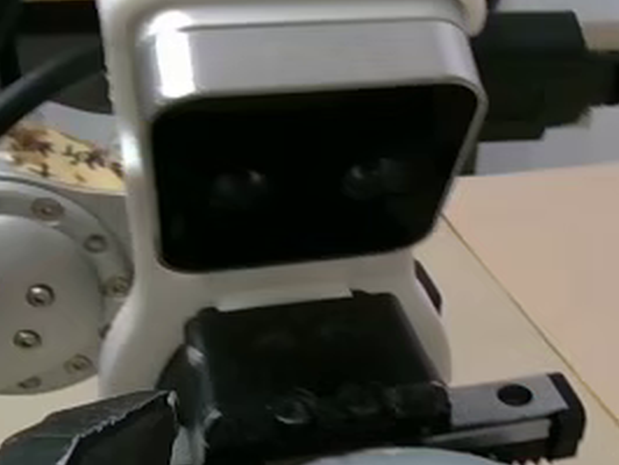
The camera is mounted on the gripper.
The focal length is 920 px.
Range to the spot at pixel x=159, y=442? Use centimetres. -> 9.4
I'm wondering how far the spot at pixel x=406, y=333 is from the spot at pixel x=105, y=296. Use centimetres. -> 7.5
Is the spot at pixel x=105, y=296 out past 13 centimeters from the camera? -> yep
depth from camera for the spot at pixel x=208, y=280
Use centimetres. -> 14.4
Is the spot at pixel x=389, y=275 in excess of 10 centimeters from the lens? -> yep
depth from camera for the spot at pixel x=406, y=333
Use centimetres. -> 14.8
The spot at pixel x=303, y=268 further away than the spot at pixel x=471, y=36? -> yep
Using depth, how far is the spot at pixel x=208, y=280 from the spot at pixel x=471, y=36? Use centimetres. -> 5.3
